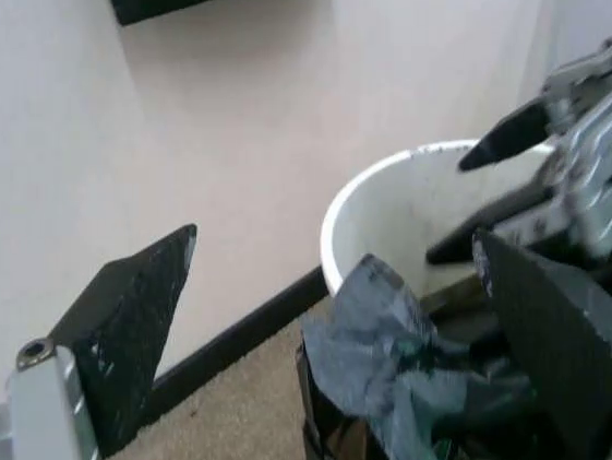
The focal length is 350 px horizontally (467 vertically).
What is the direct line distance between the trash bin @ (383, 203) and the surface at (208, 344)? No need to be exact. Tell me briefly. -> Approximately 34 cm.
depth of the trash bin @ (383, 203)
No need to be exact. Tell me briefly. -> Maybe 39 cm.
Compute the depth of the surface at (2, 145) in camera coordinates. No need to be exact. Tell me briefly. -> Depth: 36 cm.
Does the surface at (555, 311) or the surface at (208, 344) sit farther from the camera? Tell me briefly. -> The surface at (208, 344), by depth.
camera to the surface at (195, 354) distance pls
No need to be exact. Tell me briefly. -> Estimated at 56 cm.
